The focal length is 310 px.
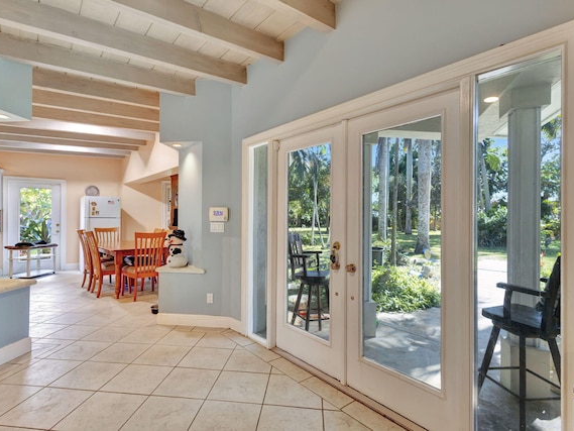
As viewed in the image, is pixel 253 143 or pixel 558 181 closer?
pixel 558 181

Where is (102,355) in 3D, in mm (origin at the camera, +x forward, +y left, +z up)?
(2853, 1713, -1299)

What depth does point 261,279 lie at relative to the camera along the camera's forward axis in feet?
10.9

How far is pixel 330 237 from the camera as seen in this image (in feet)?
8.31

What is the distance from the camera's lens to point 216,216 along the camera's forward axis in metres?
3.62

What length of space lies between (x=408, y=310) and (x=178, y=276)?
2660mm

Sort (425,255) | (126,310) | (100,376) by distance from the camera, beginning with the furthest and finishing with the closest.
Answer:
1. (126,310)
2. (100,376)
3. (425,255)

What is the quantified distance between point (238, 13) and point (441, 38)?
5.12 feet

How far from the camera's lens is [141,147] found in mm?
6612

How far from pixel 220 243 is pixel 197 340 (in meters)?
1.07

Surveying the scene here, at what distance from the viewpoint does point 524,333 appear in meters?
1.62

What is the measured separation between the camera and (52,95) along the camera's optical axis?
3911 millimetres

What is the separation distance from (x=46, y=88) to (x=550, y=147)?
14.5 feet

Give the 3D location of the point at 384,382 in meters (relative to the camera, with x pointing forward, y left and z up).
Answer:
(2.10, -0.64, -1.10)

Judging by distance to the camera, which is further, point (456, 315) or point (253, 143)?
point (253, 143)

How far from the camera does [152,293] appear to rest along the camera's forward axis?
5.34m

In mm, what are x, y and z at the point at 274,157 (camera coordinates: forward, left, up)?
(3019, 120, 554)

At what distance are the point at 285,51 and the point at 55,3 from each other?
1.81m

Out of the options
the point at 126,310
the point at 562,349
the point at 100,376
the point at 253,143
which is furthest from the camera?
the point at 126,310

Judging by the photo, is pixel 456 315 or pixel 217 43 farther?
pixel 217 43

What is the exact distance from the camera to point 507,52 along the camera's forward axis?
1.50m

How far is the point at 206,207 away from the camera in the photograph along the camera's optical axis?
3.67 metres

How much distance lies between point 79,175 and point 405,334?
26.8ft
